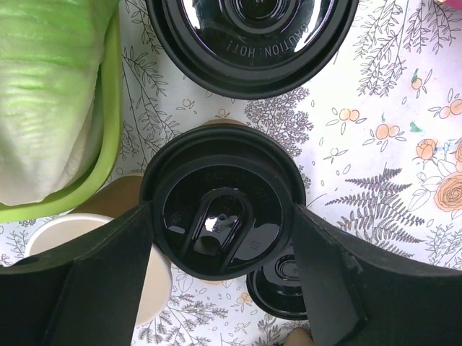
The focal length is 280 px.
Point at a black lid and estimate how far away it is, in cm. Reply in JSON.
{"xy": [241, 48], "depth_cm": 11.3}
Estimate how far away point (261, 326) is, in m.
0.314
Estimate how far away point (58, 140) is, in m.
0.118
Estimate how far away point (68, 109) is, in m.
0.112
